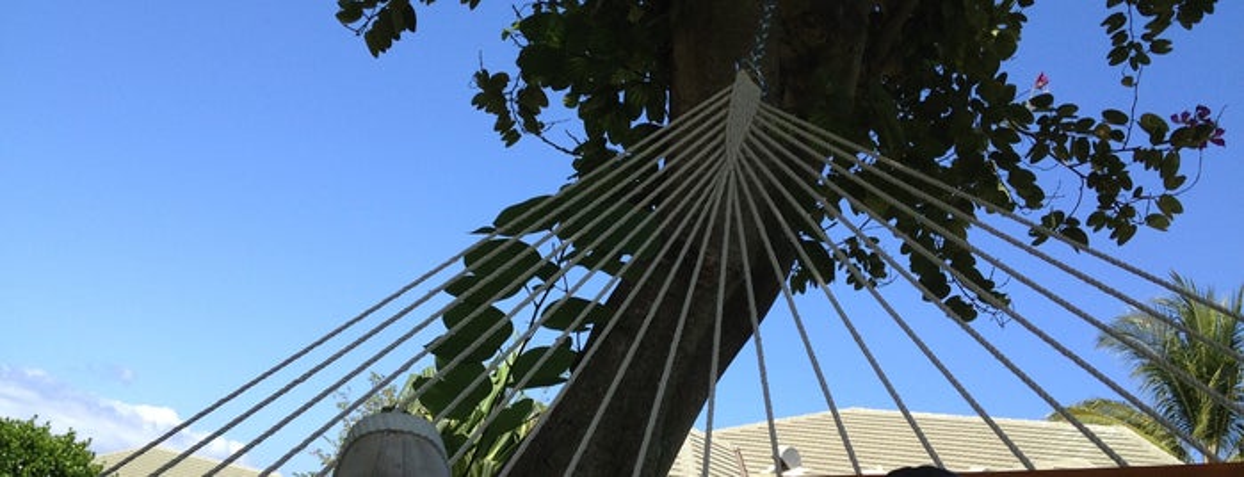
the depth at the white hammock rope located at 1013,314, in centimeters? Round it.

~273 cm

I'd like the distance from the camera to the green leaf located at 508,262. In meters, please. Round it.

~2.89 m

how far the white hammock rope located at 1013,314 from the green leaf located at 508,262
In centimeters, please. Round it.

~81 cm

